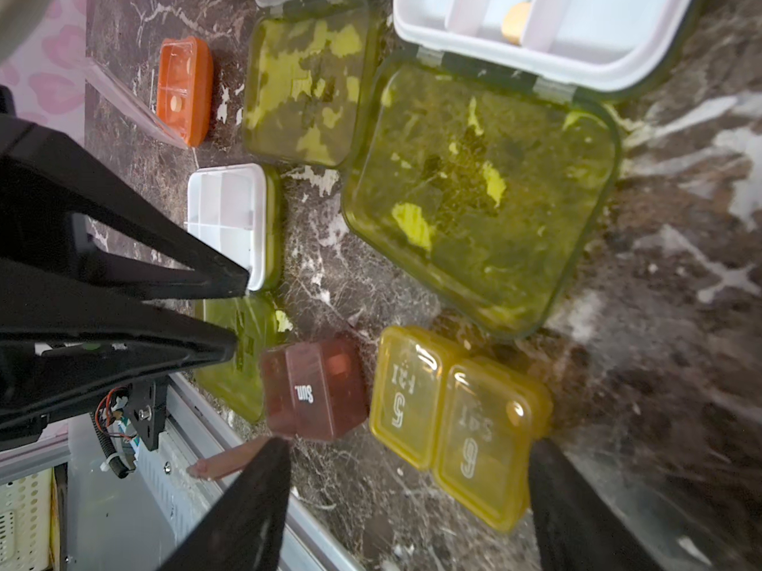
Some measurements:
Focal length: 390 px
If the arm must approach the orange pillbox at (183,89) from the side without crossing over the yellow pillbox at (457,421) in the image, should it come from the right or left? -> left
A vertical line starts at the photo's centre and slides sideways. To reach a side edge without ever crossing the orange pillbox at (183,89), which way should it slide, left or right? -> right
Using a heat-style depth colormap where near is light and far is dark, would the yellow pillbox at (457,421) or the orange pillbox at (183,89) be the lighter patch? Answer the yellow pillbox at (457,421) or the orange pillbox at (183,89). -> the yellow pillbox
